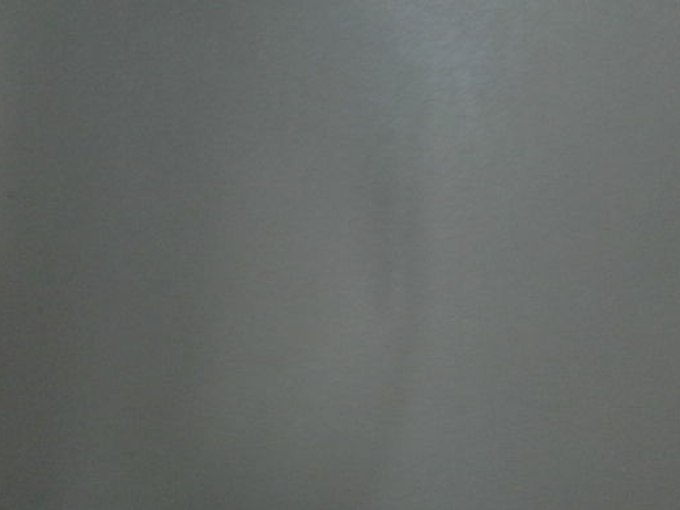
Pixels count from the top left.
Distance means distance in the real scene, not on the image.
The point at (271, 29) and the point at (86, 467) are 22.2 cm apart.
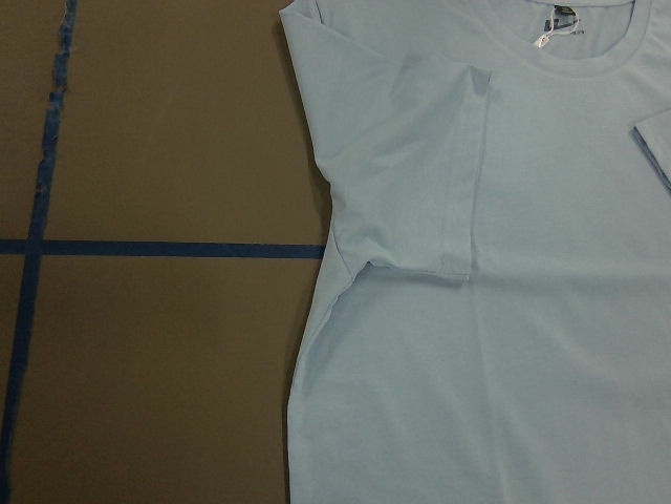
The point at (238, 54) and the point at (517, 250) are 26.1 cm apart.
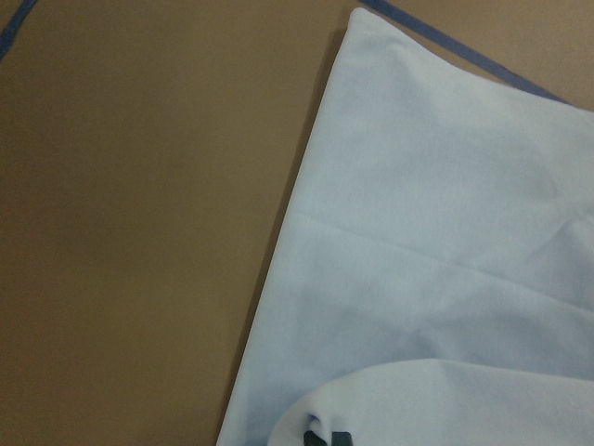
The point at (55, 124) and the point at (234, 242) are 13.1 cm apart.
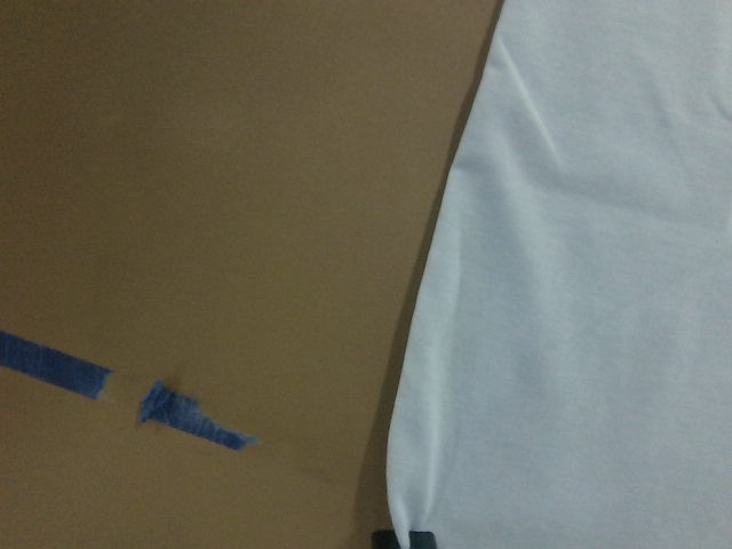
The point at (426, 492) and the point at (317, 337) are 5.6 cm apart.
